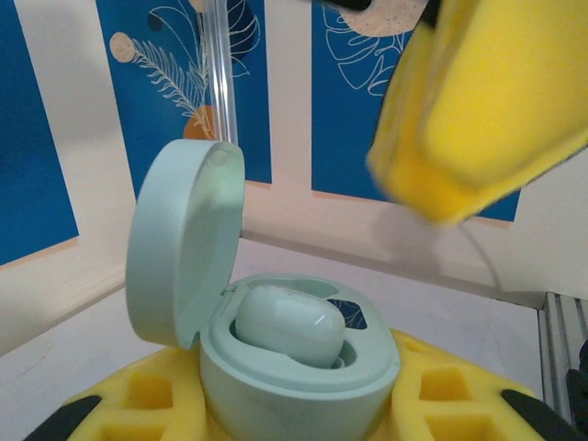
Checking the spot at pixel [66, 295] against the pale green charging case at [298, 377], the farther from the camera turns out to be the spot at pixel [66, 295].
